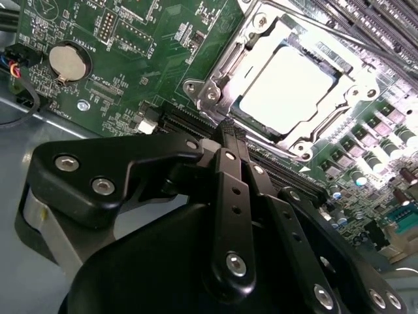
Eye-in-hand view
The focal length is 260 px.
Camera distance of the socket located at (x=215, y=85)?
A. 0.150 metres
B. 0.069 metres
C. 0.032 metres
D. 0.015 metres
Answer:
A. 0.150 metres
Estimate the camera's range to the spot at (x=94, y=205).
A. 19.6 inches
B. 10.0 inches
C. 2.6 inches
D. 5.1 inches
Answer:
C. 2.6 inches
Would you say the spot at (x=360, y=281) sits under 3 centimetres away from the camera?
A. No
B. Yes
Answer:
A. No
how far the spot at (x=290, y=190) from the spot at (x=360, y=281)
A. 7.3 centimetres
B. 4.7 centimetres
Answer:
B. 4.7 centimetres
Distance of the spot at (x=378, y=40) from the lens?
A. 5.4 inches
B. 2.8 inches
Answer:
A. 5.4 inches
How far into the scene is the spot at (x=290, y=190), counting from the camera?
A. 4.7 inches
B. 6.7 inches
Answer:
A. 4.7 inches
